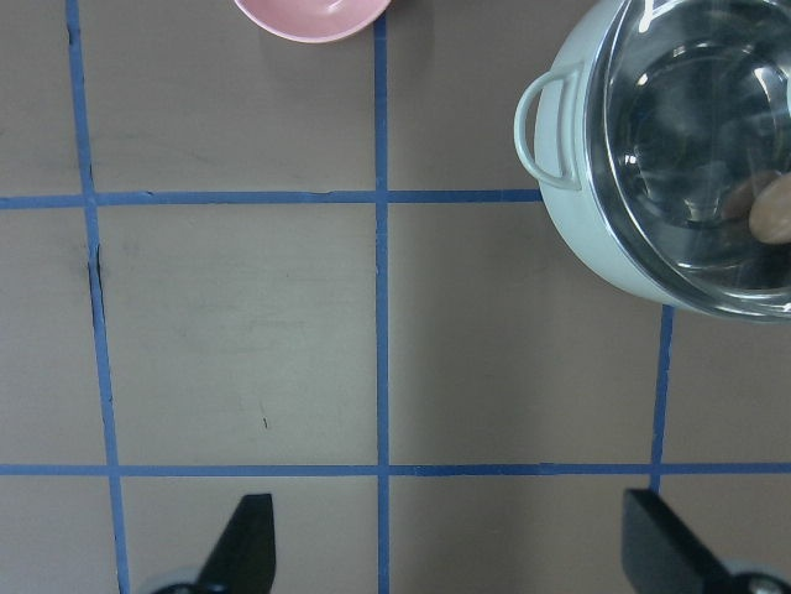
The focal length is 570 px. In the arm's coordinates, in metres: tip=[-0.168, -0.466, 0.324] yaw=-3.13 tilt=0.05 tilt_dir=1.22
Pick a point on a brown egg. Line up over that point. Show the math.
Brown egg: at (770, 215)
Going straight down, the gripper lands at: (420, 308)
Offset right in the picture ~ 0.241 m
Offset up in the picture ~ 0.076 m
Picture right, in the arm's axes = (cos(yaw), sin(yaw)) = (cos(-3.13), sin(-3.13)) = (-1.000, -0.012)
Picture up, in the arm's axes = (-sin(yaw), cos(yaw)) = (0.012, -1.000)
Move = offset right * picture right + offset up * picture up = 0.241 * (-1.000, -0.012) + 0.076 * (0.012, -1.000) = (-0.240, -0.079) m
Goal = tip + move = (-0.168, -0.466) + (-0.240, -0.079) = (-0.408, -0.545) m
Distance to move = sqrt((-0.240)**2 + (-0.079)**2) = 0.253 m
Already lined up (within 0.02 m)? 0.253 >= 0.02, so no
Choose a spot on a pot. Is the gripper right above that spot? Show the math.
Pot: at (663, 116)
Going straight down, the gripper lands at: (420, 308)
Offset right in the picture ~ 0.174 m
Offset up in the picture ~ 0.147 m
Picture right, in the arm's axes = (cos(yaw), sin(yaw)) = (cos(-3.13), sin(-3.13)) = (-1.000, -0.012)
Picture up, in the arm's axes = (-sin(yaw), cos(yaw)) = (0.012, -1.000)
Move = offset right * picture right + offset up * picture up = 0.174 * (-1.000, -0.012) + 0.147 * (0.012, -1.000) = (-0.172, -0.149) m
Goal = tip + move = (-0.168, -0.466) + (-0.172, -0.149) = (-0.340, -0.615) m
Distance to move = sqrt((-0.172)**2 + (-0.149)**2) = 0.228 m
Lined up (within 0.02 m)? 0.228 >= 0.02, so no
